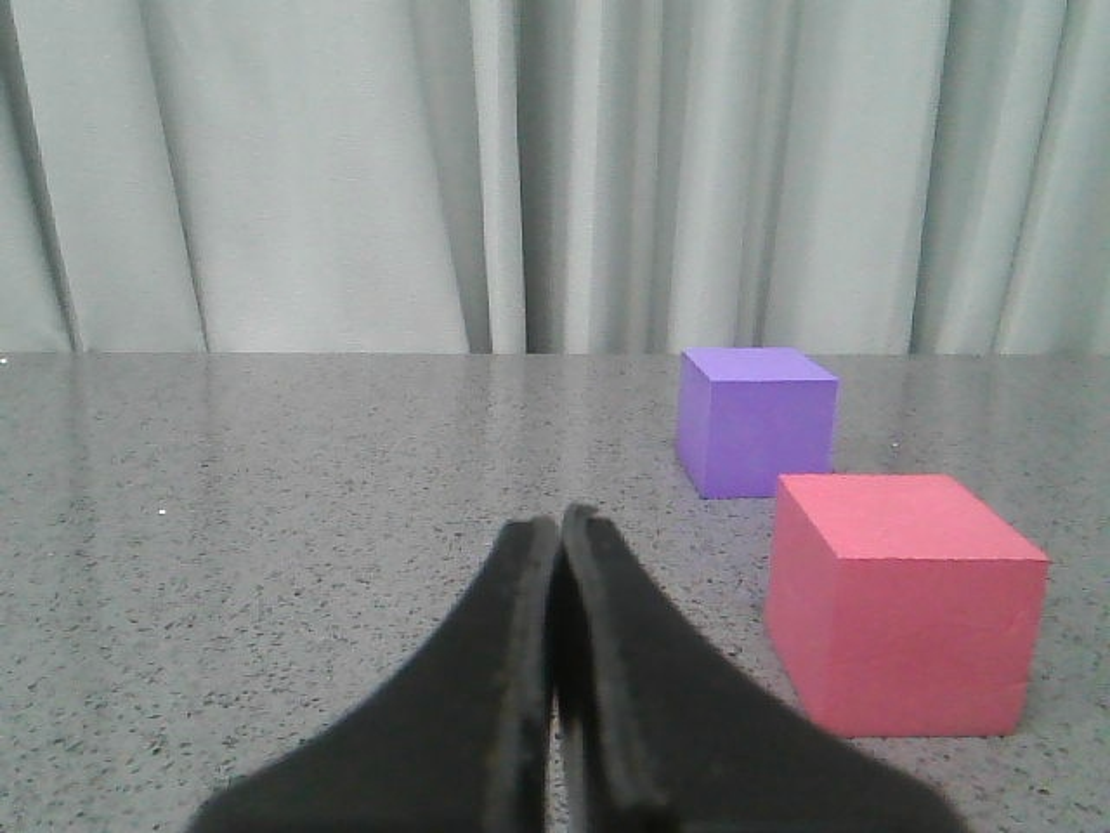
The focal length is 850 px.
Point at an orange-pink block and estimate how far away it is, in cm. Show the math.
Pixel: (907, 594)
Edge pixels: (767, 603), (1039, 607)
Size in pixels = sqrt((1039 - 767)^2 + (607 - 603)^2) = 272 px
Actual size ≈ 8.4 cm
Distance = focal length * actual size / size in pixels = 850 * 8.4 / 272 = 26.2 cm
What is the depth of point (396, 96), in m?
0.602
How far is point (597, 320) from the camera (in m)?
0.671
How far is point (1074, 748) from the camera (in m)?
0.248
